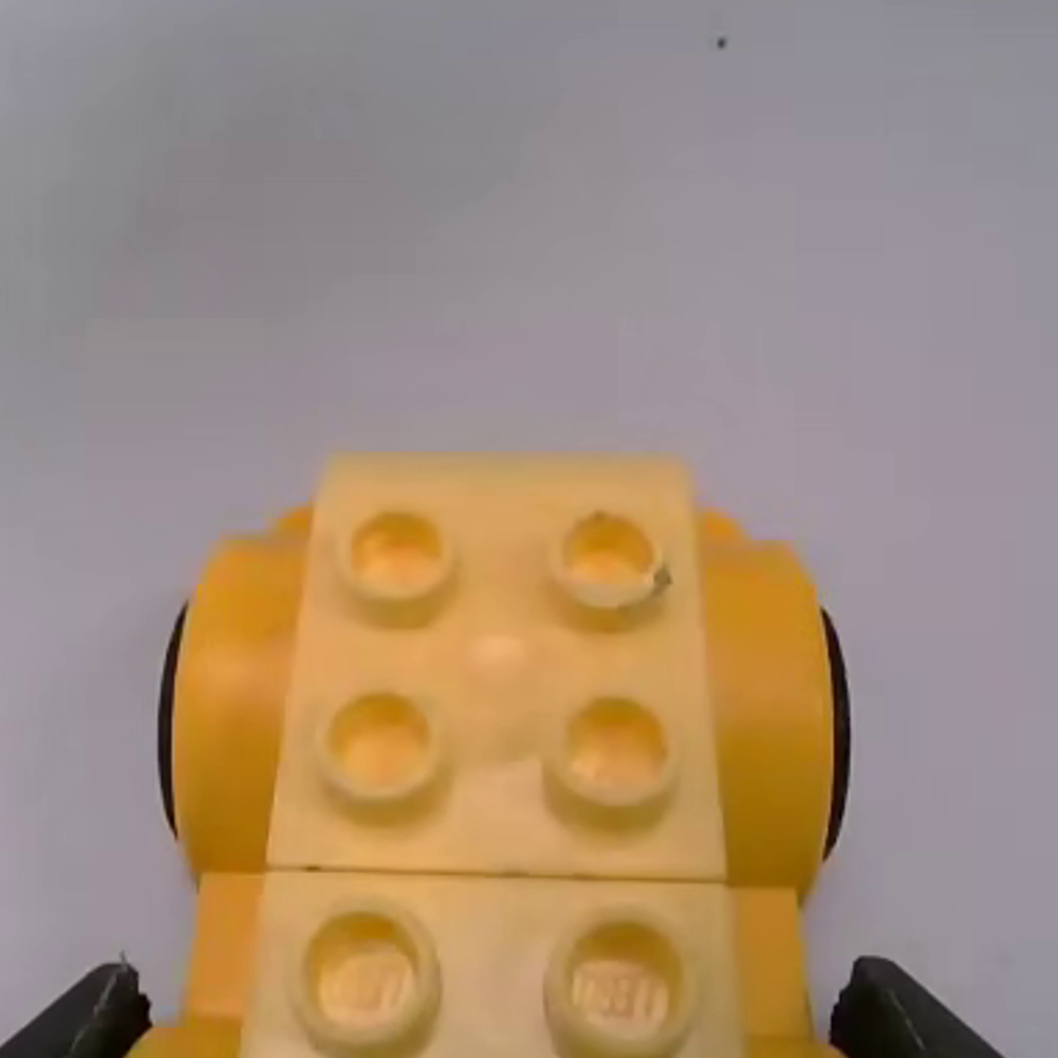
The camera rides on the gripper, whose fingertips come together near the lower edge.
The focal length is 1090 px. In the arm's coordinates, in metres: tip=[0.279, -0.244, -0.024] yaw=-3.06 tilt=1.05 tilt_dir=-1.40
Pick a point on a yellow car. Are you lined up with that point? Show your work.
Yellow car: pixel (499, 674)
Spot straight below the gripper: (469, 1031)
Error right in the image ≈ 0.007 m
Error up in the image ≈ 0.019 m
Image right, in the arm's axes = (cos(yaw), sin(yaw)) = (cos(-3.06), sin(-3.06)) = (-0.997, -0.082)
Image up, in the arm's axes = (-sin(yaw), cos(yaw)) = (0.082, -0.997)
Move = error right * image right + error up * image up = 0.007 * (-0.997, -0.082) + 0.019 * (0.082, -0.997) = (-0.005, -0.020) m
Goal = tip + move = (0.279, -0.244) + (-0.005, -0.020) = (0.274, -0.264) m
Distance to move = sqrt((-0.005)^2 + (-0.020)^2) = 0.021 m
Lined up (within 0.02 m)? 0.021 >= 0.02, so no
